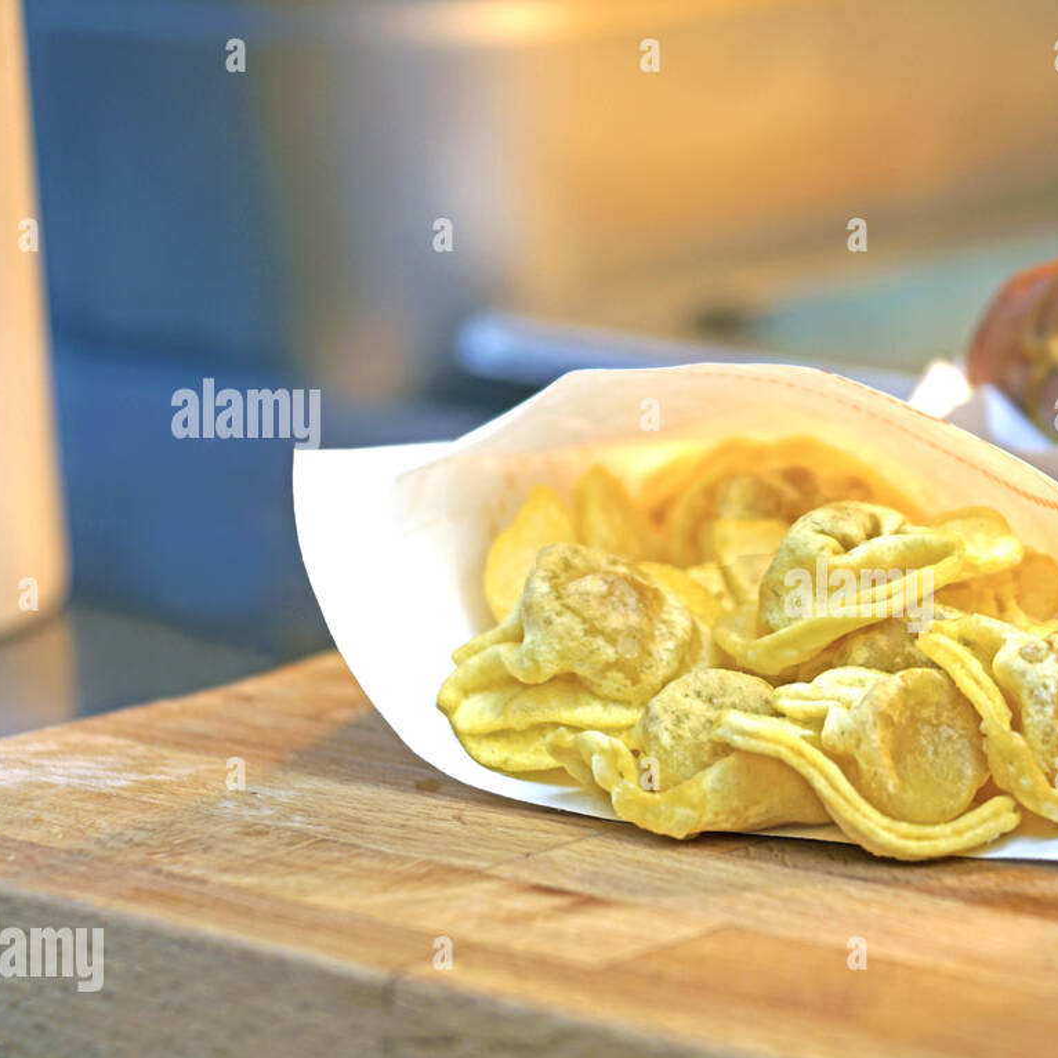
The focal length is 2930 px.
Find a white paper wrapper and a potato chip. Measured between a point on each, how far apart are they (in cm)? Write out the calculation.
White paper wrapper: pixel (481, 479), depth ~ 46.3 cm
Potato chip: pixel (859, 579), depth ~ 41.2 cm
Difference in the image plane ~ 6.2 cm
Depth difference = 46.3 - 41.2 = 5.1 cm
Straight-line distance = sqrt(difference in the image plane**2 + depth difference**2) = sqrt(6.2**2 + 5.1**2) = 8.0 cm
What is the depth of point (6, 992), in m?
0.38
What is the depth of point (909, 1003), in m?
0.35
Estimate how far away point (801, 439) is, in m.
0.46
